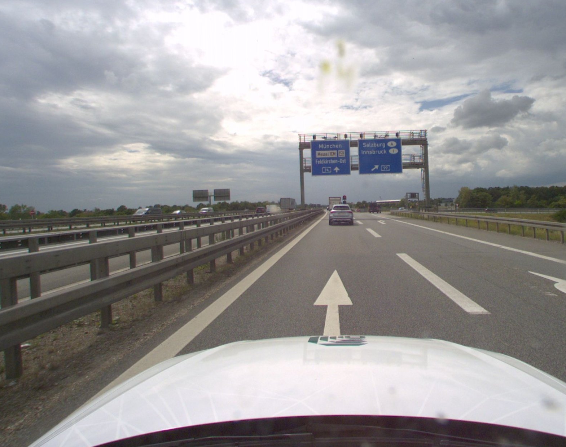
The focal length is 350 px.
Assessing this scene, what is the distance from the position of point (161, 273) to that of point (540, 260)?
8.75m

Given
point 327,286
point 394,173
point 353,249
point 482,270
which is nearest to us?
point 327,286

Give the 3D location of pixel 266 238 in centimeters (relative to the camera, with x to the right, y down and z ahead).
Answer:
(-60, 59, 1550)

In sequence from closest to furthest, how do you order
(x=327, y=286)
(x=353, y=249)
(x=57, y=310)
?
1. (x=57, y=310)
2. (x=327, y=286)
3. (x=353, y=249)

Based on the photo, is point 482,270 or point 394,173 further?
point 394,173

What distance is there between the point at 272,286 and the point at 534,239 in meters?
12.3

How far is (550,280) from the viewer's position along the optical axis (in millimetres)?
6122

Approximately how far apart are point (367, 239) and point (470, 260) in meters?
6.43

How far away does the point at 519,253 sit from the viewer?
31.2ft

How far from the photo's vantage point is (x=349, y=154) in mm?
41124

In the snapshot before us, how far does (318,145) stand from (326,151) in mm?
1196

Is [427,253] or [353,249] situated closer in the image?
[427,253]

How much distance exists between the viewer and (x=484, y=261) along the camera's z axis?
8372 mm

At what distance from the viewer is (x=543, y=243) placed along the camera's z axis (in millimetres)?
11699

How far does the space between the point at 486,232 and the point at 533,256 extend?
28.5ft

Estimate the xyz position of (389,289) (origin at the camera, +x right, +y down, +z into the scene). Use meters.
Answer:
(1.86, 1.13, 5.93)

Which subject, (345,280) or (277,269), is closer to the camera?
(345,280)

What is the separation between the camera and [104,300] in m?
4.40

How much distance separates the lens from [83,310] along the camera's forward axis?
4063 mm

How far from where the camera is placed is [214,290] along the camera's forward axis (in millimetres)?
6642

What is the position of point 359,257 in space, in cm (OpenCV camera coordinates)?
(224, 96, 995)

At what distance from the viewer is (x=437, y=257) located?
9450mm

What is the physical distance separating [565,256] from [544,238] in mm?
6438
